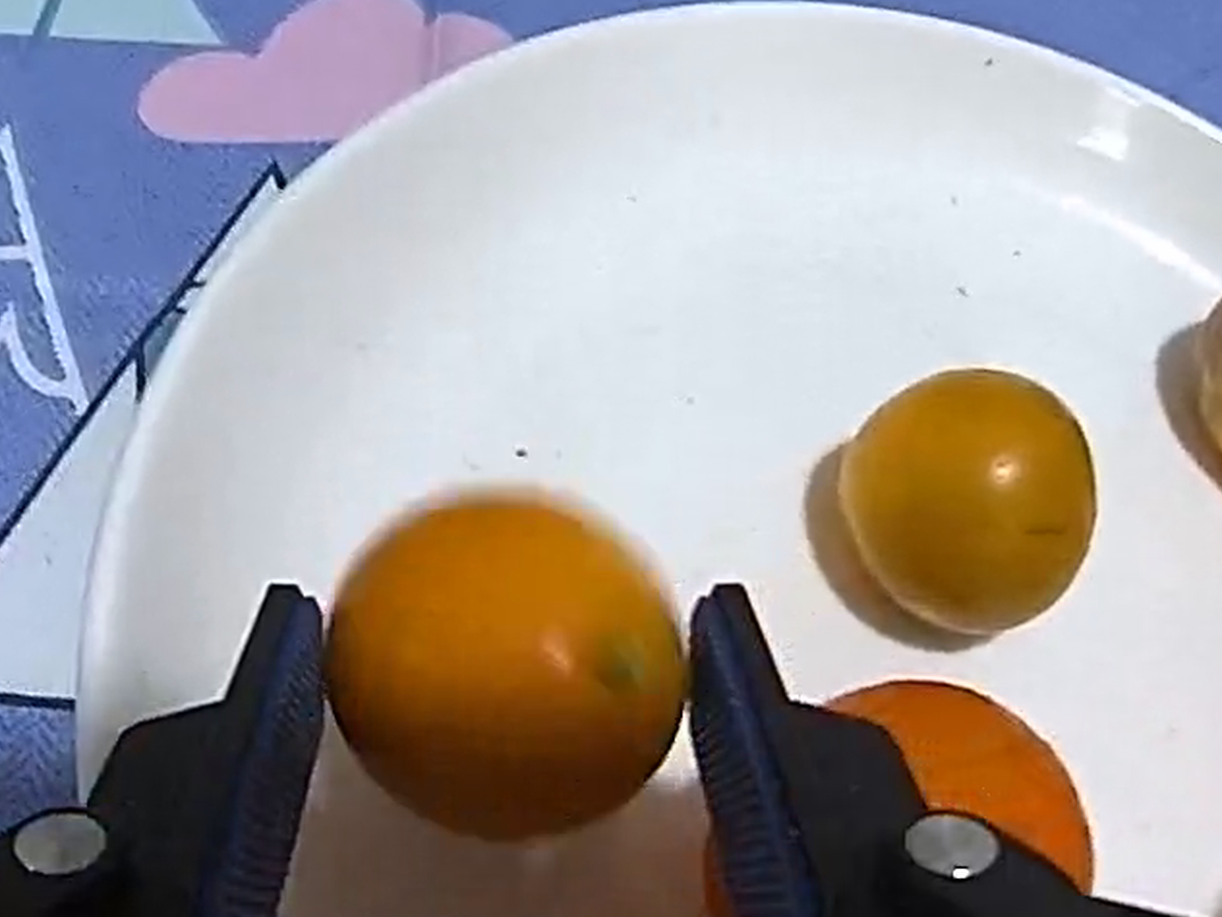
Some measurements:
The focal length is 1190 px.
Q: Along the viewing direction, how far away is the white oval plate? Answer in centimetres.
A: 20.1 cm
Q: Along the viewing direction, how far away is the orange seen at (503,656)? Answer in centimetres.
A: 10.6 cm
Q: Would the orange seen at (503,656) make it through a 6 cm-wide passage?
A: yes
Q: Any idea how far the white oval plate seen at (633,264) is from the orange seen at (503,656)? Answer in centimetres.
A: 10.6 cm
